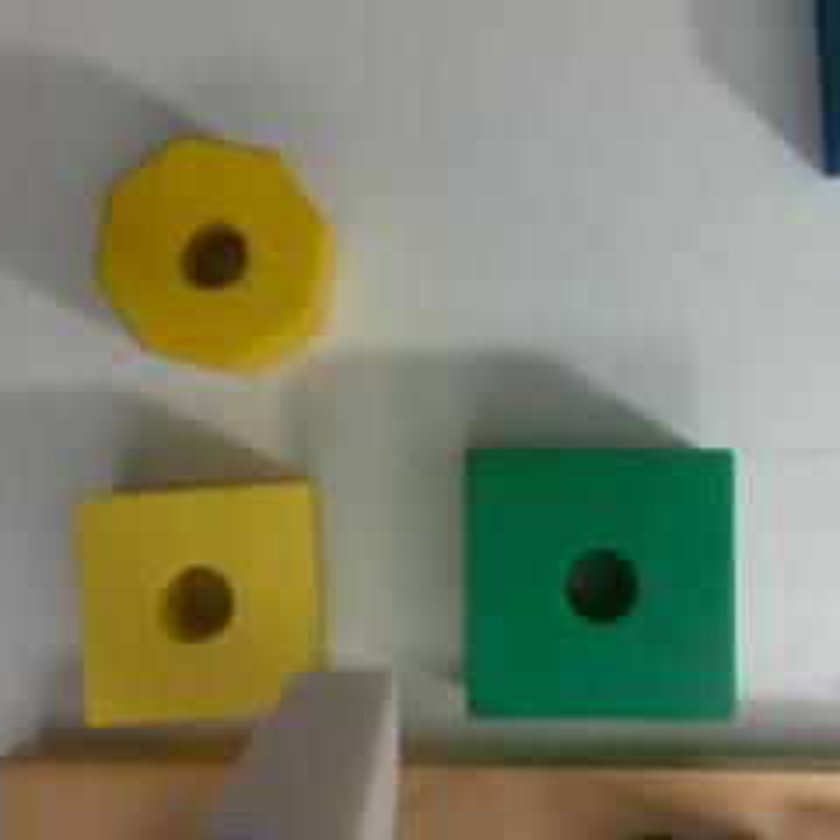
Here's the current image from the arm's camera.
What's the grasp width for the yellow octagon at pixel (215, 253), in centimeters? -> 5.2 centimeters
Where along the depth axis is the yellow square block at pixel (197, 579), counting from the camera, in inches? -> 10.4 inches
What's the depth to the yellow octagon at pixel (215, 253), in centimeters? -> 26.4 centimeters
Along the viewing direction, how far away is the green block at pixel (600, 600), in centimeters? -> 5.2 centimeters
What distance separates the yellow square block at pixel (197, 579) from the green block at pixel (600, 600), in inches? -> 8.8 inches
